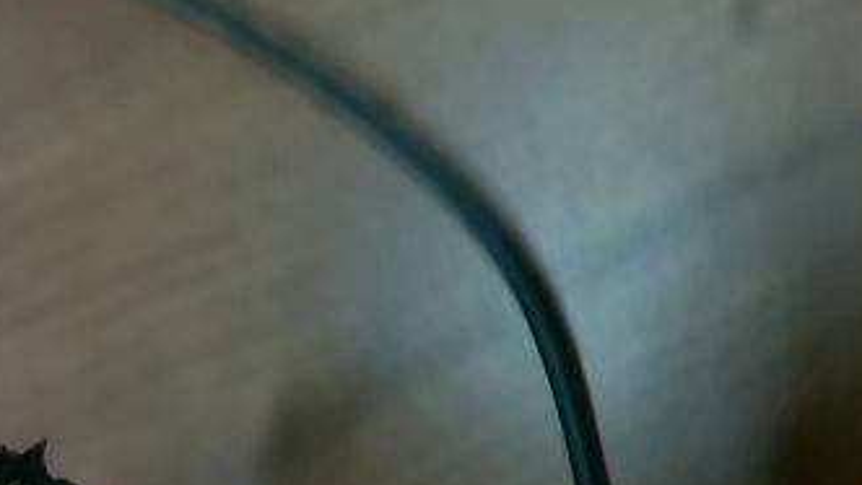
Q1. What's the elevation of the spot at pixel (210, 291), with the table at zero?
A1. Approximately 0.000 meters.

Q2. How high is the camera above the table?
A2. Approximately 0.134 meters.

